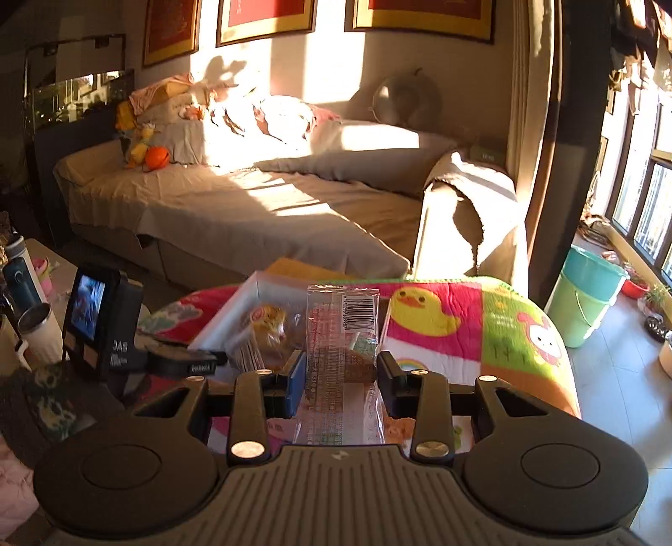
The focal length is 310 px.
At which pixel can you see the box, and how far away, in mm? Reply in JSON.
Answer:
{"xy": [247, 293], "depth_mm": 422}

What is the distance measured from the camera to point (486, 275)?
72.4 centimetres

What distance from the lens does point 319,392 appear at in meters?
0.126

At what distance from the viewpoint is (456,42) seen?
104.3 centimetres

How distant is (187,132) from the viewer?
1612 mm

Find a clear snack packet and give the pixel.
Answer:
(343,332)

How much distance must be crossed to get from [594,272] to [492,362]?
1.062 meters

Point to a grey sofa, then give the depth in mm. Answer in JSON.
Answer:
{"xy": [252, 202], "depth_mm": 1082}

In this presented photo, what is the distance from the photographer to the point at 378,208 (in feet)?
3.536

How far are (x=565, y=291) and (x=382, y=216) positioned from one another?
903 mm

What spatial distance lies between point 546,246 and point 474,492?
135.6 centimetres

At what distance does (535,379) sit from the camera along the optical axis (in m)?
0.368

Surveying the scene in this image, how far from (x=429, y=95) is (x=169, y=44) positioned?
6.370ft

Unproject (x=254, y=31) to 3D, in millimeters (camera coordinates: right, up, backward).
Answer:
(-507, 1485, -1348)

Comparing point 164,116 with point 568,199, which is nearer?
point 568,199

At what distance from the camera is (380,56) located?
123.4 centimetres

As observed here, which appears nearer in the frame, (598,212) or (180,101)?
(180,101)

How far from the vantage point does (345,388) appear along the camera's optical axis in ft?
0.413

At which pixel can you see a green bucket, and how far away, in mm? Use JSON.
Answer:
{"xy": [574, 316], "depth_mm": 1119}

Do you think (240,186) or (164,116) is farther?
(164,116)

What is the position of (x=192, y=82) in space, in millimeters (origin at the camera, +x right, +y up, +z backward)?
(-1014, 1382, -1647)
